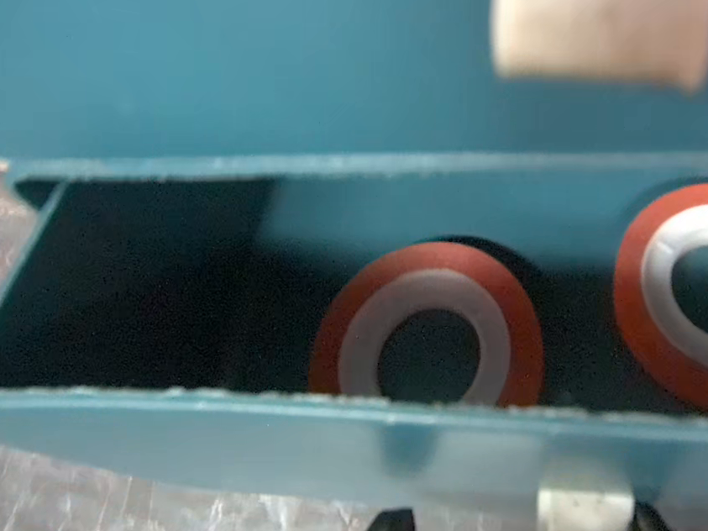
What's the depth to the point at (451, 522)?
7.7 inches
Find the distance between the point at (408, 300) and the camera.
5.7 inches
How far away does the point at (19, 296) sit from the point where this was shot?
4.5 inches
Give the 3D distance separating the point at (408, 300) and the point at (19, 296).
2.9 inches
With the point at (643, 517) as zero, what's the depth of the point at (621, 314)?
1.9 inches
Roughly how far is the point at (621, 314) from the point at (643, 517) in the actual scene?
2.3 inches
What's the camera's distance to the point at (21, 61)?
2.9 inches
